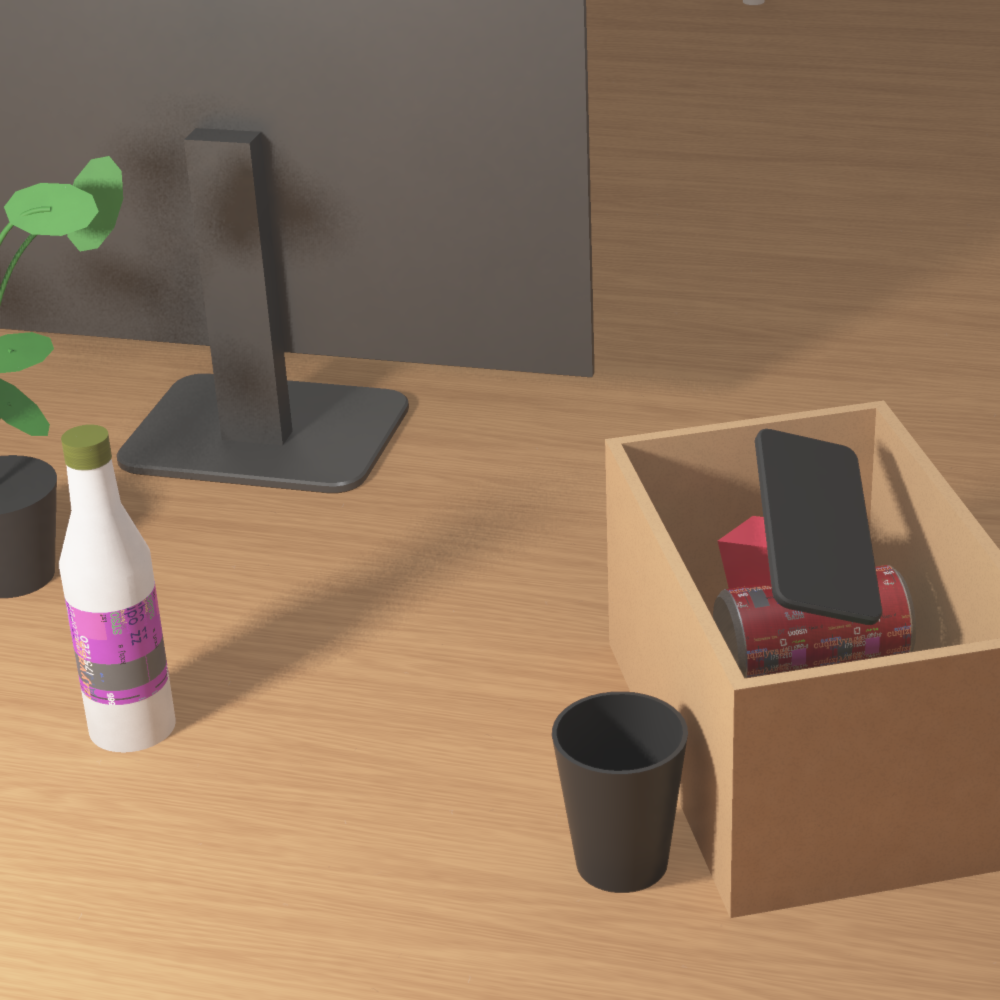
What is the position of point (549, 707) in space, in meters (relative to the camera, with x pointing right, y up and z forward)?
(0.034, -0.144, 1.474)

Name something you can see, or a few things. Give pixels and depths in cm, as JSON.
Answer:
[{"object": "phone", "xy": [817, 528], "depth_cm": 136.9}, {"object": "cup", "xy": [620, 803], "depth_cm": 125.9}]

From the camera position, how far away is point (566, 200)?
163.7 centimetres

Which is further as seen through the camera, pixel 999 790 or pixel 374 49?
pixel 374 49

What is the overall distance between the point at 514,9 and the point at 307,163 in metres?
0.219

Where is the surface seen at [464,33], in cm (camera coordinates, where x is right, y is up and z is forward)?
(-2.7, 34.9, 158.9)

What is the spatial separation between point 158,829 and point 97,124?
2.038 ft

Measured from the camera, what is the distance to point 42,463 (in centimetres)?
163.5

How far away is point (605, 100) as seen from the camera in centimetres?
249.2

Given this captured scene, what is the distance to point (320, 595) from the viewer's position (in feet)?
5.277

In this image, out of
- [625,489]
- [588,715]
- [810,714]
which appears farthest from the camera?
[625,489]

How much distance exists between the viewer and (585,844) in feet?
4.244

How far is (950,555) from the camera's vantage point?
4.492ft

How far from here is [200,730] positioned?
1469 millimetres

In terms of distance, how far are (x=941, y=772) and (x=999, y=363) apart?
0.709 m

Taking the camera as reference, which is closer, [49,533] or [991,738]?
[991,738]

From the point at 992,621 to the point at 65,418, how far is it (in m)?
0.897

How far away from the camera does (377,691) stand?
1499 millimetres
